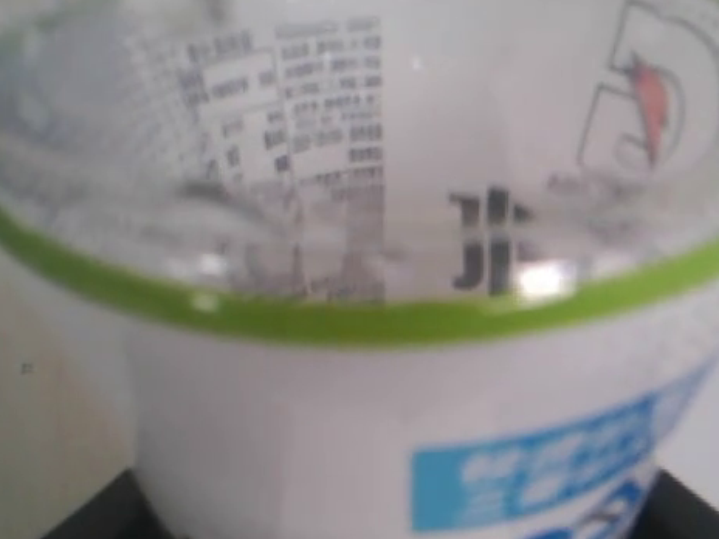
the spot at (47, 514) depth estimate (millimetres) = 204
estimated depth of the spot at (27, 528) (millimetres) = 202
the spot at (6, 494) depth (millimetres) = 210
